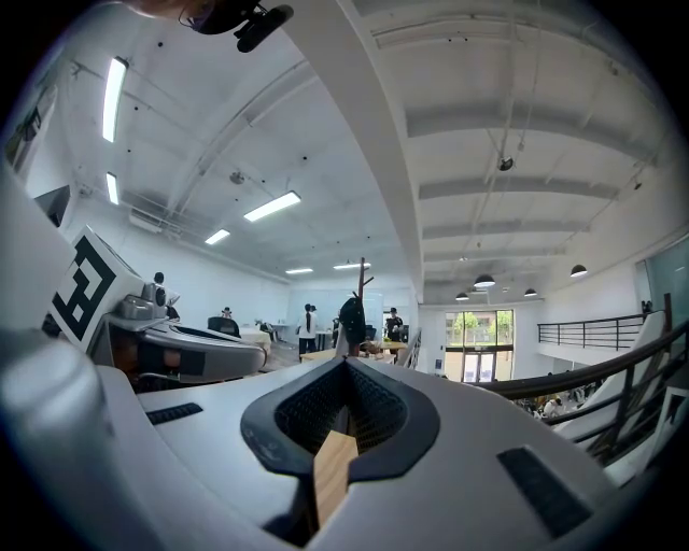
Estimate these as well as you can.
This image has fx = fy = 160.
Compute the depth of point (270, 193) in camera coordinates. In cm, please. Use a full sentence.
Seen from the camera, point (270, 193) lies at a depth of 294.9 cm.

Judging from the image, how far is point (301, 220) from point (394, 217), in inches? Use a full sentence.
The estimated distance from point (394, 217) to point (301, 220) is 123.7 in.

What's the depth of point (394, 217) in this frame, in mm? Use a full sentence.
The range from the camera to point (394, 217) is 1319 mm.

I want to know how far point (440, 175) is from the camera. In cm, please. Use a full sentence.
Point (440, 175) appears at a camera distance of 236.8 cm.

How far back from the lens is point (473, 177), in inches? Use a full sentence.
Point (473, 177) sits 86.6 in from the camera.

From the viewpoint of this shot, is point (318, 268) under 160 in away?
no

